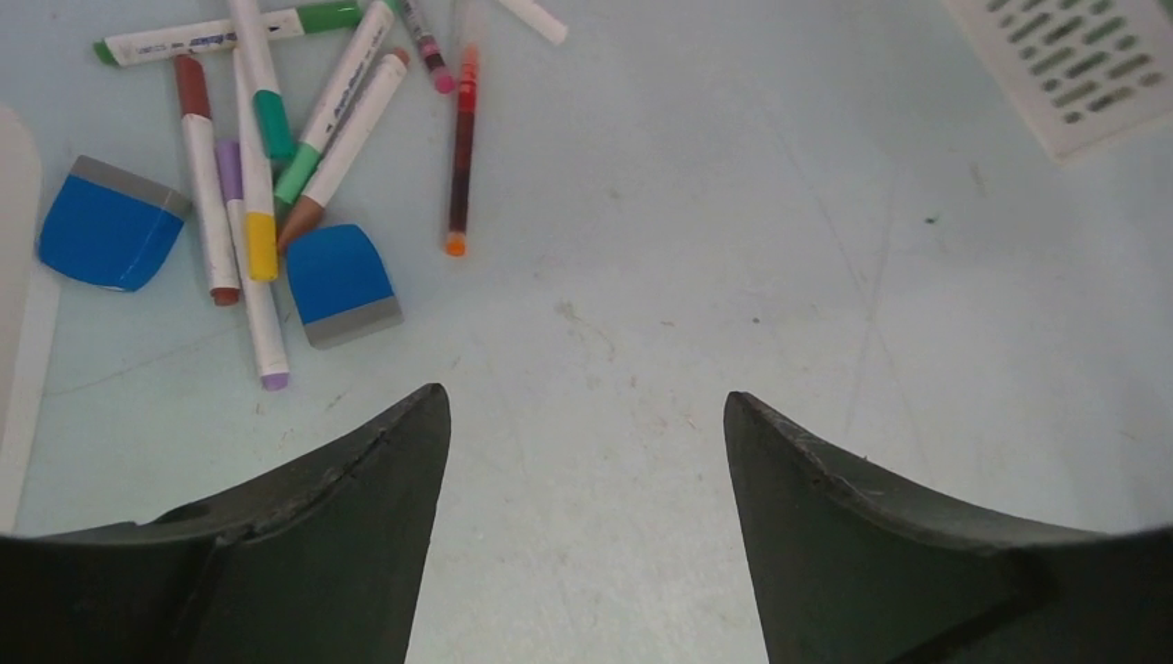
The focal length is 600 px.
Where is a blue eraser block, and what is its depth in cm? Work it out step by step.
Pixel: (115, 213)
Opposite edges: (87, 283), (134, 175)
Size in the image = sqrt((134 - 87)^2 + (283 - 175)^2) = 118 px
Actual size ≈ 5.2 cm
Depth = focal length * actual size / size in the image = 600 * 5.2 / 118 = 26.4 cm
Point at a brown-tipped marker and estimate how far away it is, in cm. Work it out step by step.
Pixel: (307, 213)
Opposite edges: (282, 255), (314, 201)
Size in the image = sqrt((314 - 282)^2 + (255 - 201)^2) = 63 px
Actual size ≈ 3.1 cm
Depth = focal length * actual size / size in the image = 600 * 3.1 / 63 = 29.5 cm
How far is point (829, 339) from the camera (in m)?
0.344
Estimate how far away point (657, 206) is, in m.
0.333
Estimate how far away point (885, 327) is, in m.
0.352
